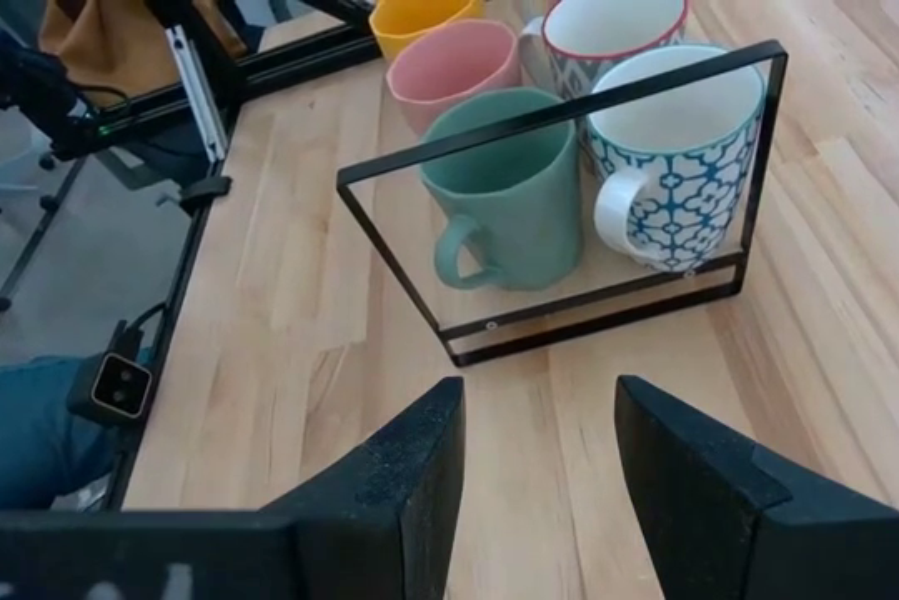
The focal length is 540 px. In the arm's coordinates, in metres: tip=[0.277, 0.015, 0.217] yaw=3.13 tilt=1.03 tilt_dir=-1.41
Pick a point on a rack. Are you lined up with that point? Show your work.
Rack: at (468, 340)
Where the gripper would land if lowered straight down: (630, 586)
Error right in the picture: about -0.090 m
Error up in the picture: about 0.159 m
Picture right, in the arm's axes = (cos(yaw), sin(yaw)) = (cos(3.13), sin(3.13)) = (-1.000, 0.012)
Picture up, in the arm's axes = (-sin(yaw), cos(yaw)) = (-0.012, -1.000)
Move = error right * picture right + error up * picture up = -0.090 * (-1.000, 0.012) + 0.159 * (-0.012, -1.000) = (0.088, -0.160) m
Target = tip + move = (0.277, 0.015) + (0.088, -0.160) = (0.365, -0.145) m
Distance to move = sqrt(0.088^2 + (-0.160)^2) = 0.183 m
Lined up (within 0.02 m)? 0.183 >= 0.02, so no
